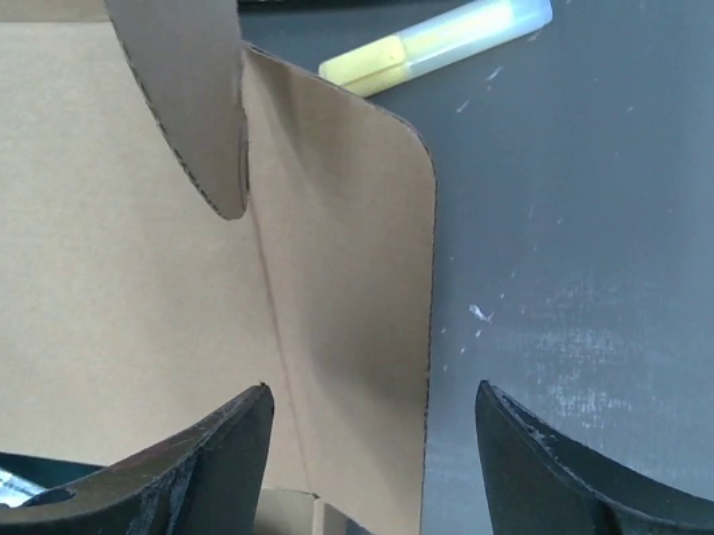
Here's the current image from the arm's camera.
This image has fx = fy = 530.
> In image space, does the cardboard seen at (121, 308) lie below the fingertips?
No.
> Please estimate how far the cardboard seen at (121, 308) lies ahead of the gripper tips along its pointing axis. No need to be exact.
Approximately 0.05 m.
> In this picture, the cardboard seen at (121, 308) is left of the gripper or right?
Left!
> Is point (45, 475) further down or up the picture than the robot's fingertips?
Down.
